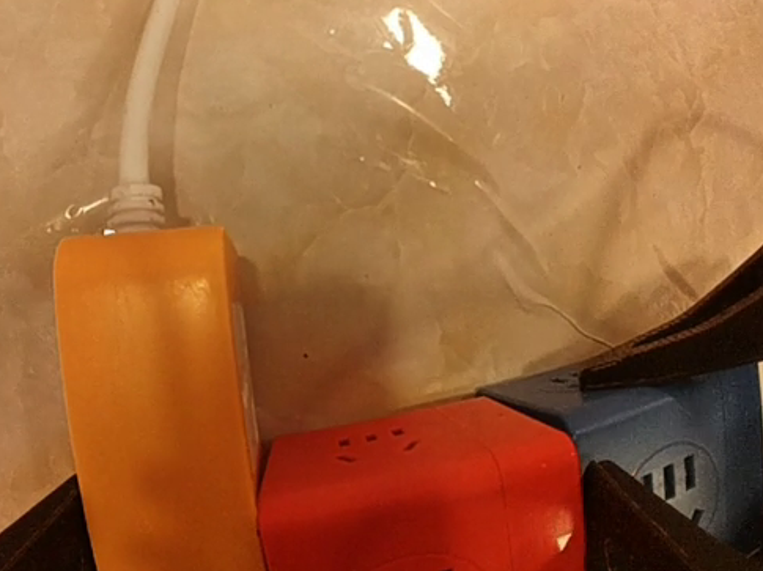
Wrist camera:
From the viewpoint of someone facing the lens, which side is the orange block at (x=148, y=312) on when compared to the red block at (x=446, y=505), right or left?
[A] left
[B] right
Answer:
[B]
Which way, right or left in the image, would the red block at (x=446, y=505) be shoved if the orange block at (x=148, y=312) were pushed straight into it?
[A] left
[B] right
Answer:
[B]
